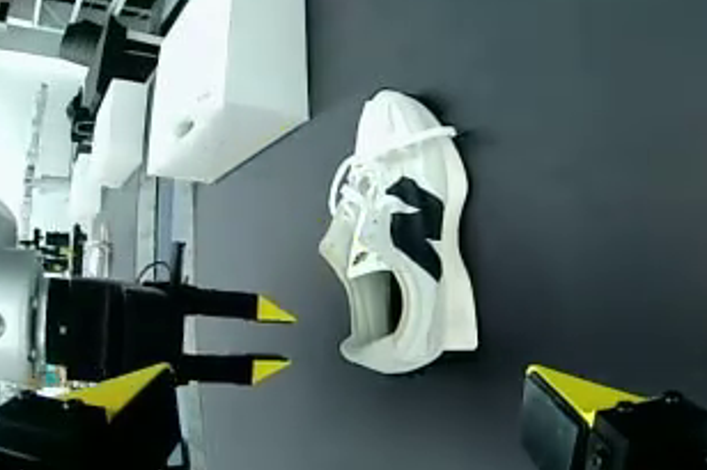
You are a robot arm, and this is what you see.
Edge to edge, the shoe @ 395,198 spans 5.1 in.
